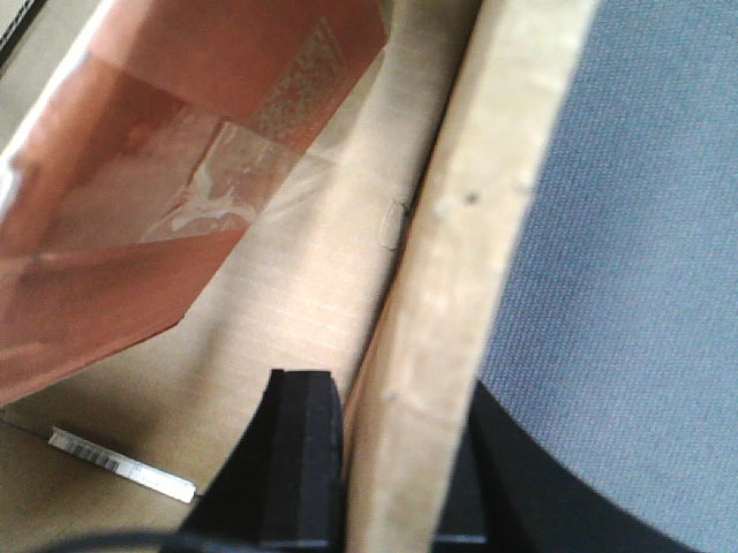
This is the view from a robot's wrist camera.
does the camera sit more than 50 centimetres from the white barcode label @ 121,466 No
Would you say point 142,23 lies more than 20 centimetres from where the camera is? No
how much further back is point 615,466 compared to point 446,188 Approx. 18.1 centimetres
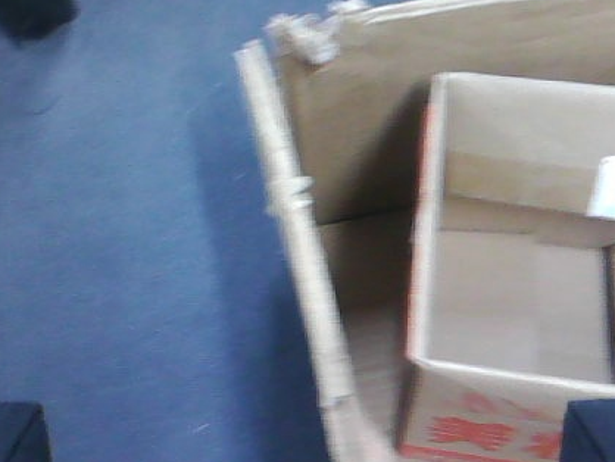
does the camera sit more than 10 centimetres from point 350,11 Yes
Would you say the red-printed box @ 581,345 lies more than 22 centimetres from where the camera is? Yes
